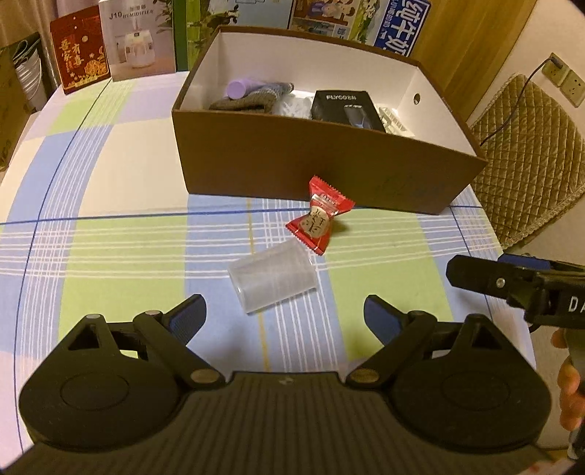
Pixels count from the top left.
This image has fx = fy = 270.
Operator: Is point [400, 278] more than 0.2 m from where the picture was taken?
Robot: Yes
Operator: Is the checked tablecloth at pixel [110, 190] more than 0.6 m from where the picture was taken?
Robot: No
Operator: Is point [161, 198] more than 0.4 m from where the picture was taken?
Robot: No
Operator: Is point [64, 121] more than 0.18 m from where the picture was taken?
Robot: Yes
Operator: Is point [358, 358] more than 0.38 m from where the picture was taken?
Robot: No
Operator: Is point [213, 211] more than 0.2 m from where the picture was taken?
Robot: Yes
